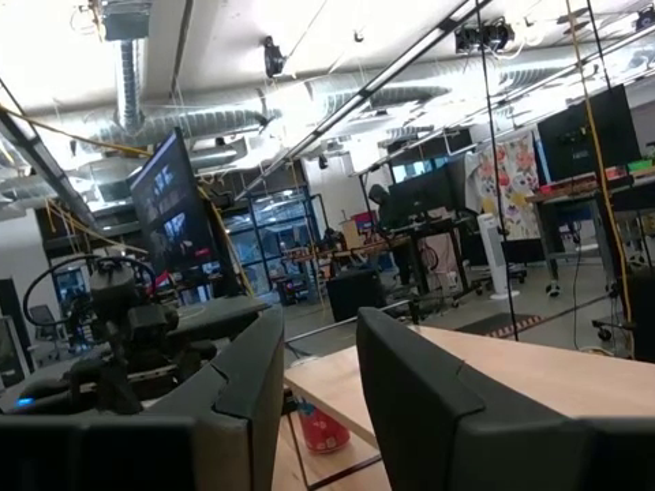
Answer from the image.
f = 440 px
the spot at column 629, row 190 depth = 99.1 in
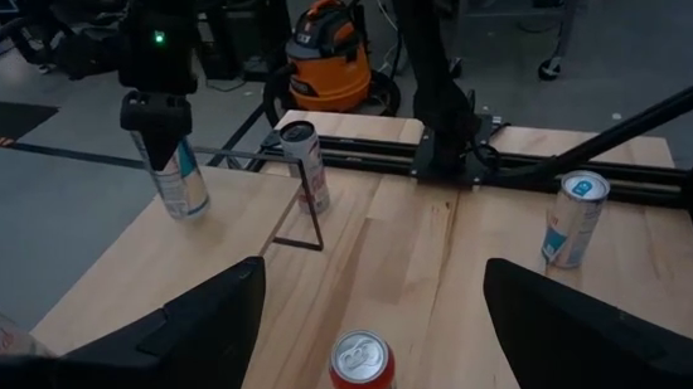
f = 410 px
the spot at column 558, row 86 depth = 100.4 in
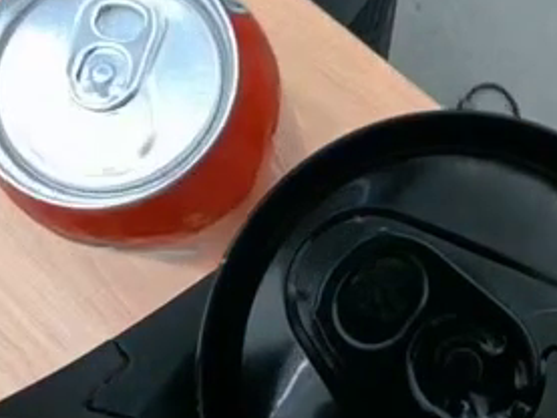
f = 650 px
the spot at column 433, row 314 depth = 2.8 in
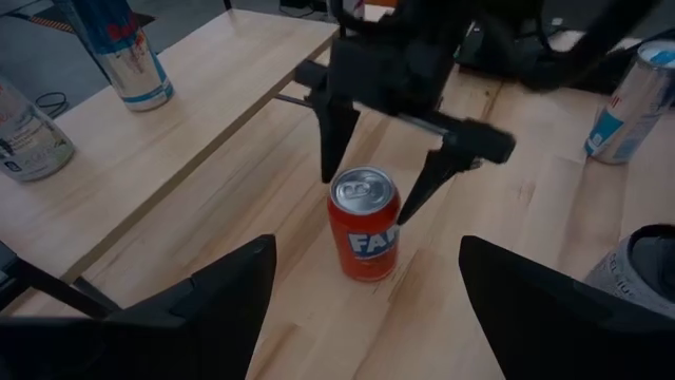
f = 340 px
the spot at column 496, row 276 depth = 3.4 in
